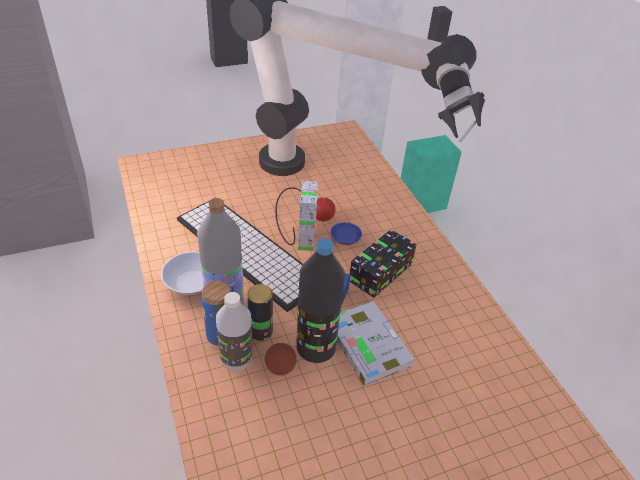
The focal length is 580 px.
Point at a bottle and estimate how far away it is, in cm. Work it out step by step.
Position in the image: (221, 248)
Edges: (199, 253), (241, 250)
Size in pixels = √((241 − 199)² + (253 − 250)²) = 42 px
True size ≈ 8.5 cm
Depth = focal length × true size / size in pixels = 580 × 8.5 / 42 = 117.4 cm
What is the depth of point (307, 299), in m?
1.116
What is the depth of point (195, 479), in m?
1.043
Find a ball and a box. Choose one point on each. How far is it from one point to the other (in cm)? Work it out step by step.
Ball: pixel (280, 359), depth ≈ 117.1 cm
Box: pixel (382, 263), depth ≈ 137.2 cm
Difference in the image plane ≈ 29.5 cm
Depth difference = 137.2 − 117.1 = 20.1 cm
Total distance = √(difference in the image plane² + depth difference²) = √(29.5² + 20.1²) = 35.7 cm
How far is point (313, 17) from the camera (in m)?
1.462
